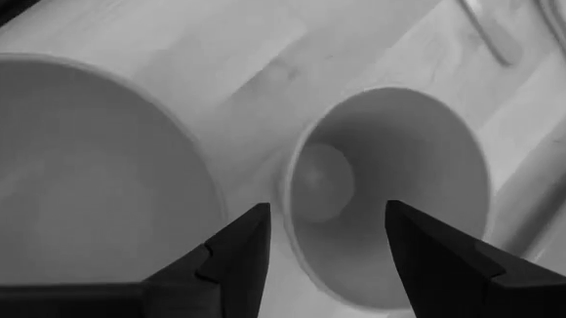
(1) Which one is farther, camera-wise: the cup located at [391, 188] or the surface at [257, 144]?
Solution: the surface at [257, 144]
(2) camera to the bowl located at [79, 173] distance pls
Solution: about 198 mm
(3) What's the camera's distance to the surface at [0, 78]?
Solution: about 134 mm
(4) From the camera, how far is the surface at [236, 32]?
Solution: about 214 mm
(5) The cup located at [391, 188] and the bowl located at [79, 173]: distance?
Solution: about 187 mm
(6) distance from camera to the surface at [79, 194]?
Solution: about 197 mm
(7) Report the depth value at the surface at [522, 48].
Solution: about 248 mm
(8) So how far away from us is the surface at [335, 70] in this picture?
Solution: about 224 mm
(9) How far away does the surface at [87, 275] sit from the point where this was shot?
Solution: about 197 mm
